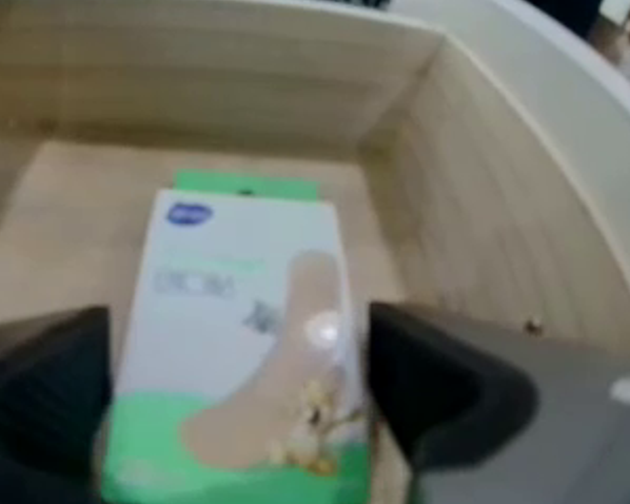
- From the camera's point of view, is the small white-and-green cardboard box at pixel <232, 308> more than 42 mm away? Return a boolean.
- True
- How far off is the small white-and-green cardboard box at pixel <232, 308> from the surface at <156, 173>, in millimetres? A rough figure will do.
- 89 mm
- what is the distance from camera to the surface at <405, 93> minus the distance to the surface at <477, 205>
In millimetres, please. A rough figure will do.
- 25 mm
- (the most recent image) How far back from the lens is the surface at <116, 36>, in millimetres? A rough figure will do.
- 97 mm
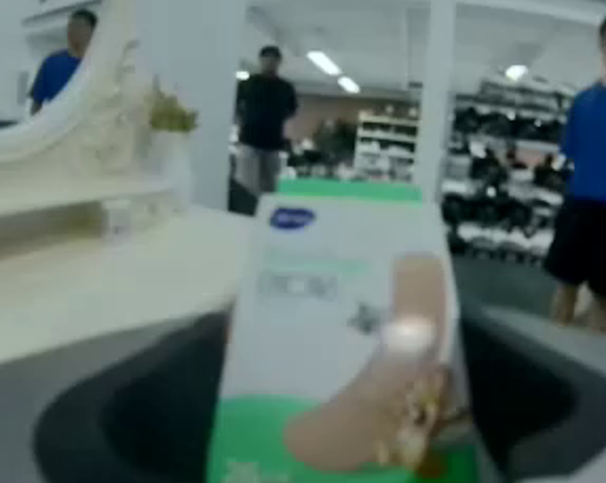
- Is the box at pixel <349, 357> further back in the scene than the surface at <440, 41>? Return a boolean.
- False
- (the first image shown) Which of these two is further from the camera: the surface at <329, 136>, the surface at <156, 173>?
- The surface at <329, 136>
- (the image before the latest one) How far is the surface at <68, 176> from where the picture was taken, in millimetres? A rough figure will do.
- 121 mm
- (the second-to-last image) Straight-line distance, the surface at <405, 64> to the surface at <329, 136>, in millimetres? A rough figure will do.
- 56 mm
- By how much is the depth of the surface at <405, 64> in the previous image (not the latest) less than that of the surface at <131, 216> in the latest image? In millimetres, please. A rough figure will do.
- 452 mm
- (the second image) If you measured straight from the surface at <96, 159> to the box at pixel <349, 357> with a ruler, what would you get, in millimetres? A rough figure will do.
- 719 mm
